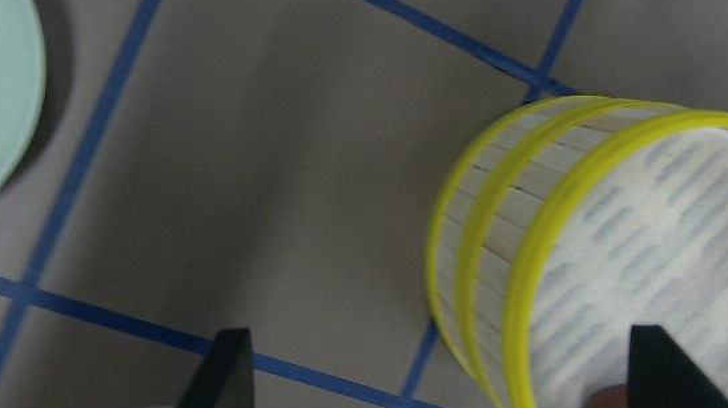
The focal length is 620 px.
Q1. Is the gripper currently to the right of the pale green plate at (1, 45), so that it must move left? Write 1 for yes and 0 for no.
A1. 1

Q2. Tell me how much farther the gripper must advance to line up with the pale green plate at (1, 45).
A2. Approx. 0.159 metres.

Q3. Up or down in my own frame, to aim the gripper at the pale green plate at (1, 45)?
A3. Up.

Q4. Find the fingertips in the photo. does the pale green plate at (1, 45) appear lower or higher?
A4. Higher.

